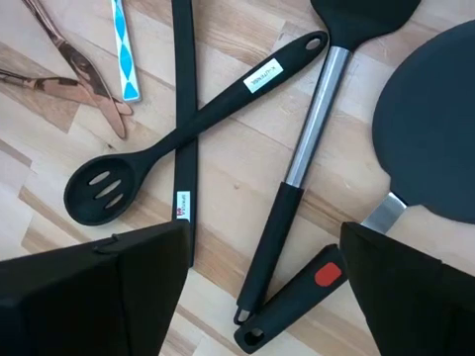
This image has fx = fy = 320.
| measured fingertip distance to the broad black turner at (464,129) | 7.2 inches |
